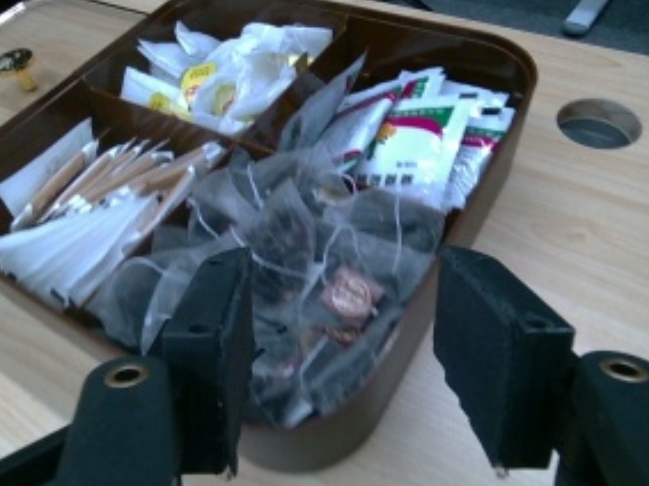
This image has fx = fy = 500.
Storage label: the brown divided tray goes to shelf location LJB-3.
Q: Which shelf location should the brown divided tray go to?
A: The brown divided tray should go to shelf location LJB-3.
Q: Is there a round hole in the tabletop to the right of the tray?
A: Yes, there is a round hole in the tabletop to the right of the tray.
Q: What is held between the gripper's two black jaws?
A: The gripper's jaws are open and not holding anything.
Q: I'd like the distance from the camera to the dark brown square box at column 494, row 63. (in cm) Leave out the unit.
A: 29.2
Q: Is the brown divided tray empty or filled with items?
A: The brown divided tray is filled with items.
